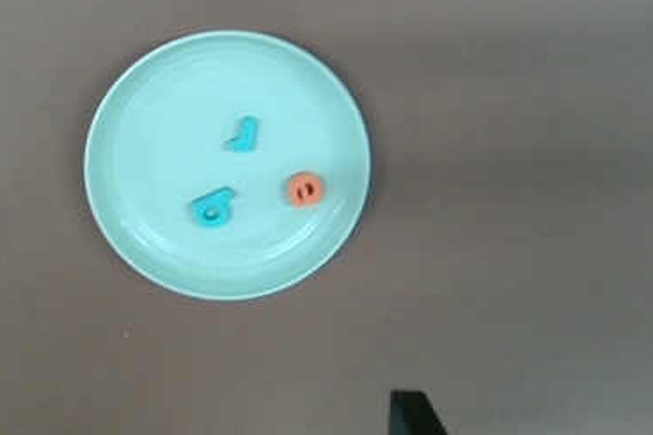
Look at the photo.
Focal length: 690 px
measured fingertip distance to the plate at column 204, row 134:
33.6 centimetres
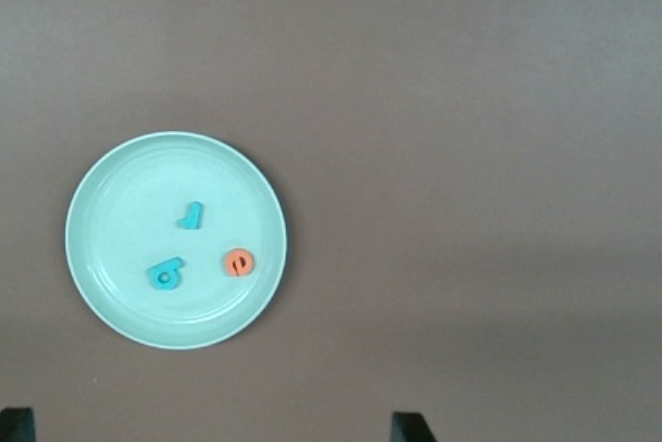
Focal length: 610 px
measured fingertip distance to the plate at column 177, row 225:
40.1 centimetres
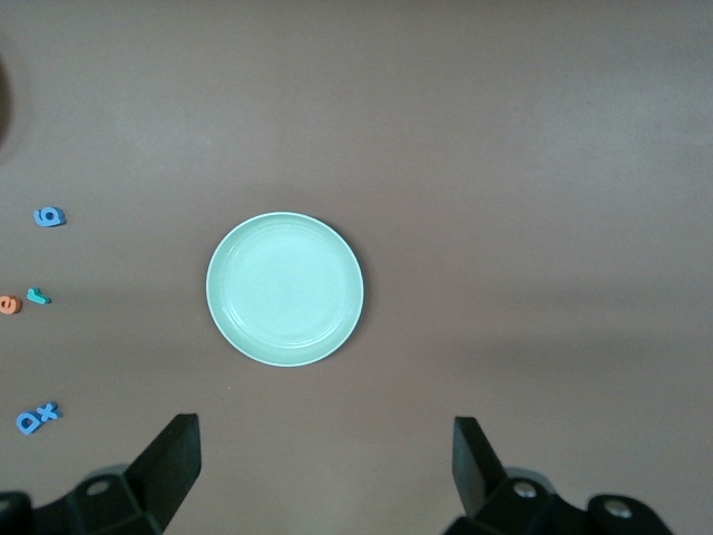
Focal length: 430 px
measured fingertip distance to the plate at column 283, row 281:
40.7 centimetres
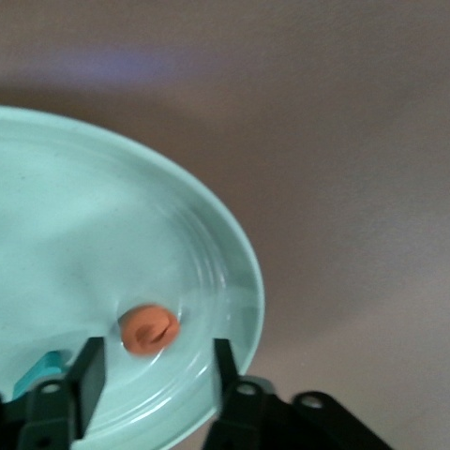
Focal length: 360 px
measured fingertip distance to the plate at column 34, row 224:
8.1 centimetres
